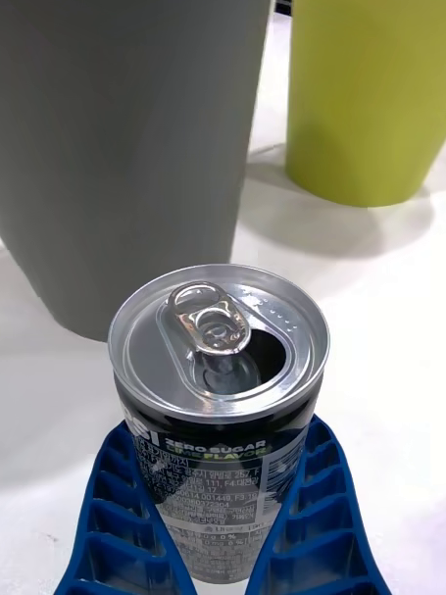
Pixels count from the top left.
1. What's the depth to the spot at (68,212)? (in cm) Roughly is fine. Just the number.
19
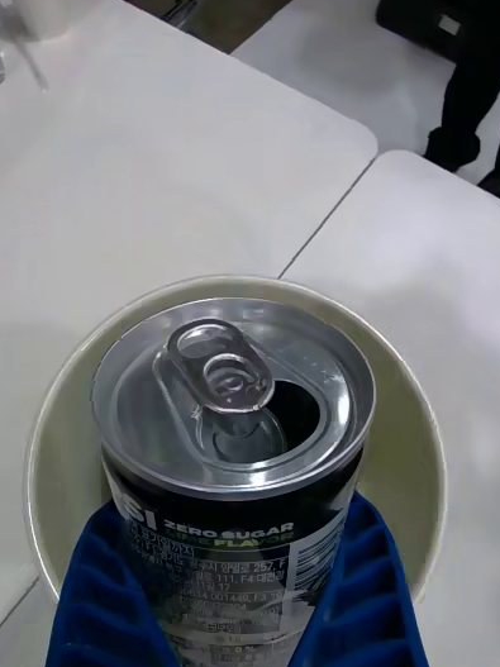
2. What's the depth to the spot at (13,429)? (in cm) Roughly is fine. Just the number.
46
